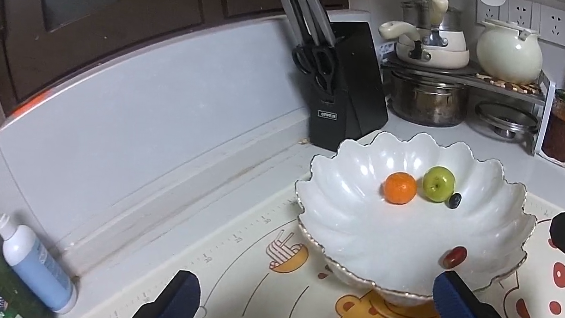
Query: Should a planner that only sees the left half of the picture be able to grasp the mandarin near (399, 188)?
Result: No
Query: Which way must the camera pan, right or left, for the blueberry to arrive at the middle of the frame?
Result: Right
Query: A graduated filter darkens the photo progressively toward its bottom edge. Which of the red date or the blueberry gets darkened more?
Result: The red date
